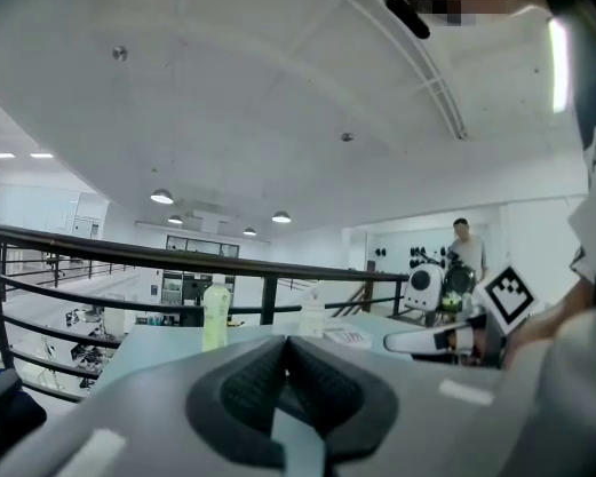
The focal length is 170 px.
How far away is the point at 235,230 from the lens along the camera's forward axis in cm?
678.7

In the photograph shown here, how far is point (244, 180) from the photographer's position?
4.855 meters

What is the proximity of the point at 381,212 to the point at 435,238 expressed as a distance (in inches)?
81.13

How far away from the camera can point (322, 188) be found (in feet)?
16.907

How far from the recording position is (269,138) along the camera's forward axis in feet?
11.124

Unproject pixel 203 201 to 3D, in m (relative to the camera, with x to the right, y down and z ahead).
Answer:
(-3.611, -1.457, 6.013)

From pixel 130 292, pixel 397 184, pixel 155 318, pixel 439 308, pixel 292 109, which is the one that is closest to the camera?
pixel 439 308

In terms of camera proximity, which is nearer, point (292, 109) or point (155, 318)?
point (292, 109)

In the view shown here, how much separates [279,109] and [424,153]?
290.7 centimetres

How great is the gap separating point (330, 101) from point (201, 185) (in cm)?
447.1

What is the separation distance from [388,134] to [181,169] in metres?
5.123

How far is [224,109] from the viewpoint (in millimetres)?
2583

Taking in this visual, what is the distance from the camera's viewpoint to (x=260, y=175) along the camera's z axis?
4.660 meters

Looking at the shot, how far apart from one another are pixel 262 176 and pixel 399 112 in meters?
3.602

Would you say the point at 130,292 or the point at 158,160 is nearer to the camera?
the point at 158,160

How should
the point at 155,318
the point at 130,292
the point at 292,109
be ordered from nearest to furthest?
the point at 292,109
the point at 130,292
the point at 155,318

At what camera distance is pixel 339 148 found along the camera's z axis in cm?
355.3

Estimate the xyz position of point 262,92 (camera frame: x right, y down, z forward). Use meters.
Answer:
(-0.528, -2.395, 2.325)

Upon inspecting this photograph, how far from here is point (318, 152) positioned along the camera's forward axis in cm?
375.3

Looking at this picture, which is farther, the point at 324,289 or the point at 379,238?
the point at 379,238

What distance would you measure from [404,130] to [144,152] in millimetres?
5724

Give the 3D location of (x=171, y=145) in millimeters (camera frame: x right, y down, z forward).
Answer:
(-2875, -2212, 3164)

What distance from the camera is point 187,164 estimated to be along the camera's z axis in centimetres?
390.3
